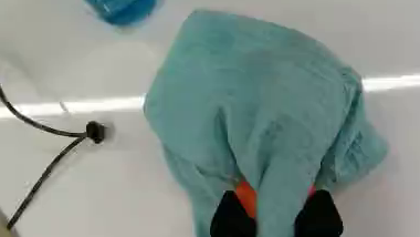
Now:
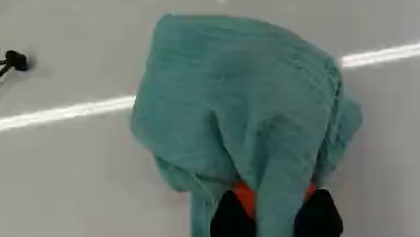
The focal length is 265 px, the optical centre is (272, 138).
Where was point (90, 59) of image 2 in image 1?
hidden
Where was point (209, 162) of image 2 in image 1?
moved
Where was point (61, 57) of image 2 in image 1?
[141, 130]
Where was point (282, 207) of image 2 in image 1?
moved
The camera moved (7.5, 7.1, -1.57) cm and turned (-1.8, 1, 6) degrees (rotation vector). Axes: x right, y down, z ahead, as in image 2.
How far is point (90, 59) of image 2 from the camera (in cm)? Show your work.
Match in image 1: hidden, so can't triangulate
Estimated depth ≈ 23.2 cm
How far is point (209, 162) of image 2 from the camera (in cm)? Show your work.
Match in image 1: it moved, so can't triangulate
Estimated depth ≈ 15.5 cm
